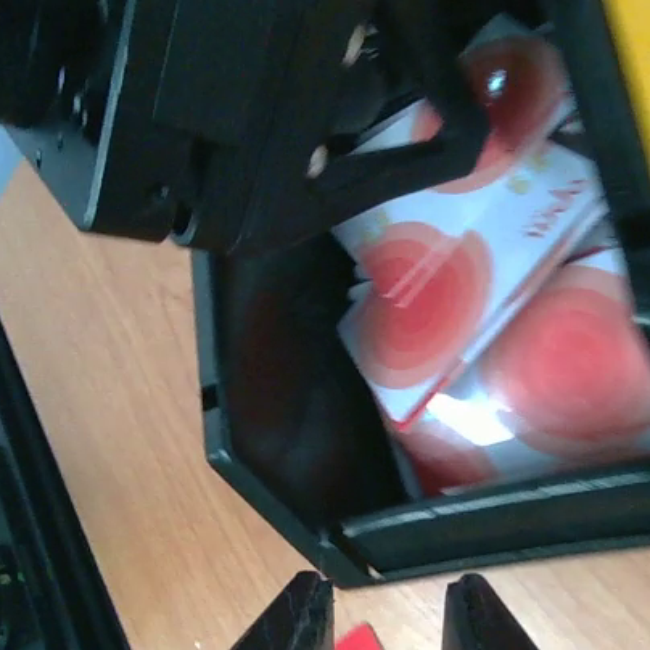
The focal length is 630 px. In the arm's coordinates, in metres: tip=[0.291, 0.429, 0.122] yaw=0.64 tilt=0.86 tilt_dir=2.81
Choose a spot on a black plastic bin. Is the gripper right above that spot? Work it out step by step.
Black plastic bin: at (295, 433)
Spot straight below the gripper: (559, 562)
Offset right in the image ≈ -0.067 m
Offset up in the image ≈ 0.034 m
Image right, in the arm's axes = (cos(yaw), sin(yaw)) = (cos(0.64), sin(0.64)) = (0.802, 0.597)
Image up, in the arm's axes = (-sin(yaw), cos(yaw)) = (-0.597, 0.802)
Move = offset right · image right + offset up · image up = -0.067 · (0.802, 0.597) + 0.034 · (-0.597, 0.802) = (-0.074, -0.013) m
New position = tip + move = (0.291, 0.429) + (-0.074, -0.013) = (0.217, 0.416) m
Distance to move = √((-0.074)² + (-0.013)²) = 0.075 m
Lined up (within 0.02 m)? 0.075 ≥ 0.02, so no
